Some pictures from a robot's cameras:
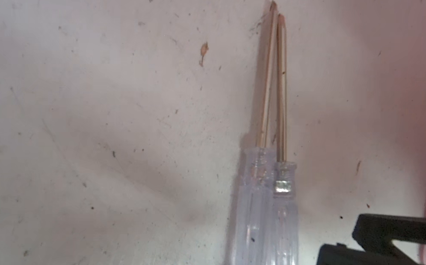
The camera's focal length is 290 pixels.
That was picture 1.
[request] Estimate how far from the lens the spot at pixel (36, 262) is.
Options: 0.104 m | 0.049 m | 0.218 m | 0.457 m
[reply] 0.104 m
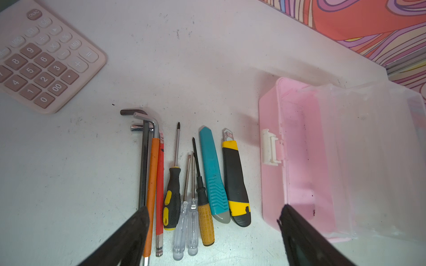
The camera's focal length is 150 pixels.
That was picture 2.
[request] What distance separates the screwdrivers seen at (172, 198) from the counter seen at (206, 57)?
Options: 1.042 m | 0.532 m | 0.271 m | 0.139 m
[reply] 0.271 m
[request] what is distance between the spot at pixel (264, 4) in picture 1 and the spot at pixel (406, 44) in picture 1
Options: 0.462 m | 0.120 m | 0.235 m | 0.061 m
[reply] 0.120 m
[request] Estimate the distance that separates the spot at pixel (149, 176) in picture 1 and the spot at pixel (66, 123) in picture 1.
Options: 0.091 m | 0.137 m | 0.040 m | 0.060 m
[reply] 0.040 m
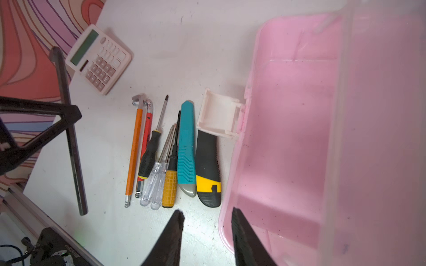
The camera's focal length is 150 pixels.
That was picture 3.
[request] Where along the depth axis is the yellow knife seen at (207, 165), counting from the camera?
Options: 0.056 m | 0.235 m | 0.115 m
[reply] 0.235 m
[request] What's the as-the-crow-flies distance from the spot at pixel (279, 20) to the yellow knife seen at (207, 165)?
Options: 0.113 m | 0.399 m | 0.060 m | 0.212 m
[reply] 0.212 m
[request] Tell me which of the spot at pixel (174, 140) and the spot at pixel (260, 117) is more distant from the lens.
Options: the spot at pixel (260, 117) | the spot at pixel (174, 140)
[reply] the spot at pixel (174, 140)
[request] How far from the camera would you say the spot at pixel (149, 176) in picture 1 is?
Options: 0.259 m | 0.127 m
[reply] 0.127 m
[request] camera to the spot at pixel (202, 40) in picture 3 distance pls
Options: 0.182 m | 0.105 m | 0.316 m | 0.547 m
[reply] 0.316 m
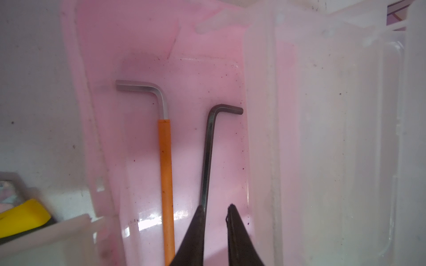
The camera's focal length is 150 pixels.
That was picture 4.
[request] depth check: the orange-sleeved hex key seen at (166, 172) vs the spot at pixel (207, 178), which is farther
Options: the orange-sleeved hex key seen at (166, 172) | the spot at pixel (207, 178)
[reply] the spot at pixel (207, 178)
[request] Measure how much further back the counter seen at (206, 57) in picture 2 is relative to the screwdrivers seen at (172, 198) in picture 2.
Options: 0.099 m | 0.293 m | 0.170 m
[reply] 0.099 m
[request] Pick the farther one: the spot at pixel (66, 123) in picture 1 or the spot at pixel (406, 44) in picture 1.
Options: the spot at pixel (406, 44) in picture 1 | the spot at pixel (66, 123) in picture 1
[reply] the spot at pixel (406, 44) in picture 1
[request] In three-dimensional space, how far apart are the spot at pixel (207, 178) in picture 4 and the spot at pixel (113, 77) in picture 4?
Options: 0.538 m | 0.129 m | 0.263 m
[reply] 0.129 m
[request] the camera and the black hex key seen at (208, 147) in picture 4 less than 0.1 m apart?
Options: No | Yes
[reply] No
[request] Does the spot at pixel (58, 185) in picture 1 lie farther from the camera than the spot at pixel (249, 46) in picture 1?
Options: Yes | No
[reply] No
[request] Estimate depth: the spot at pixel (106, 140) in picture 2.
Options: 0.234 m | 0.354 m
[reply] 0.234 m
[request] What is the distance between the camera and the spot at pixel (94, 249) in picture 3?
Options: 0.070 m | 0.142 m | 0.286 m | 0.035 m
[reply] 0.286 m
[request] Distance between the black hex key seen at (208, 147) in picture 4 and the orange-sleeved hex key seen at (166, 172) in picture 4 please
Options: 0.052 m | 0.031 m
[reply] 0.052 m
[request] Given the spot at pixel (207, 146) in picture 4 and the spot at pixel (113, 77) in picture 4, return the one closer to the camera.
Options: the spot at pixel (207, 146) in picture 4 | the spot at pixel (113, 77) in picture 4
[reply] the spot at pixel (113, 77) in picture 4
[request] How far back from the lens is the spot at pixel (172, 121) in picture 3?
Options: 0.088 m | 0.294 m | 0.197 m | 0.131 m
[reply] 0.294 m
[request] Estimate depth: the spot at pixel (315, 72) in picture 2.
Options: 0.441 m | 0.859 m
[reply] 0.441 m
